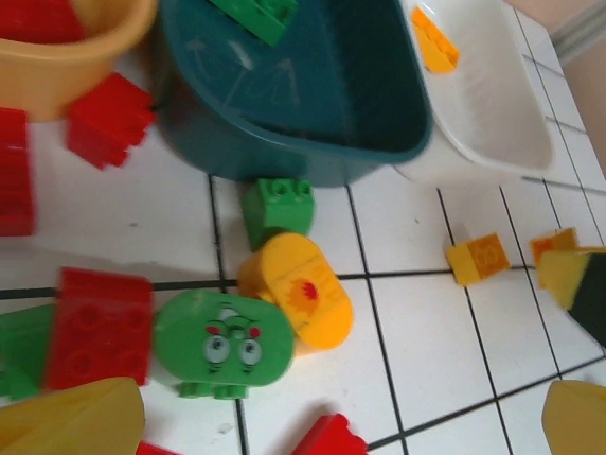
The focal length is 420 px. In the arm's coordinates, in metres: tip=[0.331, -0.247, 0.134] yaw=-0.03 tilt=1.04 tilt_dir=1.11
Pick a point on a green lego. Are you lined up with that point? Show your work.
Green lego: pixel (223, 343)
Spot straight below the gripper: (178, 421)
Error right in the picture: about 0.004 m
Error up in the picture: about 0.030 m
Picture right, in the arm's axes = (cos(yaw), sin(yaw)) = (cos(-0.03), sin(-0.03)) = (1.000, -0.030)
Picture up, in the arm's axes = (-sin(yaw), cos(yaw)) = (0.030, 1.000)
Move = error right * picture right + error up * picture up = 0.004 * (1.000, -0.030) + 0.030 * (0.030, 1.000) = (0.005, 0.030) m
Goal = tip + move = (0.331, -0.247) + (0.005, 0.030) = (0.336, -0.217) m
Length of the move = sqrt(0.005^2 + 0.030^2) = 0.030 m
Lined up (within 0.02 m)? 0.030 >= 0.02, so no
